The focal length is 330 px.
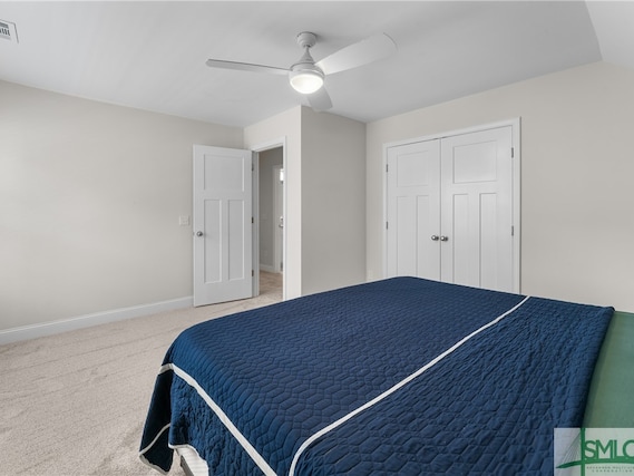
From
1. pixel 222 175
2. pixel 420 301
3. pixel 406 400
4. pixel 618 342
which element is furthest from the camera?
pixel 222 175

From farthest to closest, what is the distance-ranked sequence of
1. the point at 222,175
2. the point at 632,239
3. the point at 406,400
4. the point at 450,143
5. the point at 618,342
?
1. the point at 222,175
2. the point at 450,143
3. the point at 632,239
4. the point at 618,342
5. the point at 406,400

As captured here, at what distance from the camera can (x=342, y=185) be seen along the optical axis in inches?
162

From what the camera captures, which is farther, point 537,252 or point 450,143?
point 450,143

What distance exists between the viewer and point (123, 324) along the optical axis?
3458 mm

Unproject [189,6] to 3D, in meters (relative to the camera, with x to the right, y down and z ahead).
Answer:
(-0.73, -1.34, 1.88)

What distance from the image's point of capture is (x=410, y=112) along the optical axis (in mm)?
3873

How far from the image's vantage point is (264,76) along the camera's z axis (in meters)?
2.87

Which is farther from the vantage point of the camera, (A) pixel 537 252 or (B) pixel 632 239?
(A) pixel 537 252

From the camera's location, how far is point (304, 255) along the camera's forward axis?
374cm

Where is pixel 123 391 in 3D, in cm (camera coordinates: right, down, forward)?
(-130, 103, 218)

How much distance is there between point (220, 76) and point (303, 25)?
44.0 inches

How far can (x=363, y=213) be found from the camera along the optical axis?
440cm

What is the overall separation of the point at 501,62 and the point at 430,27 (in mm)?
902

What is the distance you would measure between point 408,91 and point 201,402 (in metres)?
3.20

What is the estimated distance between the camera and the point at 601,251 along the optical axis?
2.65 meters

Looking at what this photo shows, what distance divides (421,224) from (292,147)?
5.73 feet

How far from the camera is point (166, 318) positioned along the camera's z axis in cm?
367

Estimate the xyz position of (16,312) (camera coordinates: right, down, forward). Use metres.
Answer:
(-2.82, 0.70, 3.02)

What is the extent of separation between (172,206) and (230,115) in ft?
4.33

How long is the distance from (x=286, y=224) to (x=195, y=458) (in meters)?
2.84

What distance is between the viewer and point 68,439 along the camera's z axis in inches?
67.9

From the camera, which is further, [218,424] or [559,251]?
[559,251]
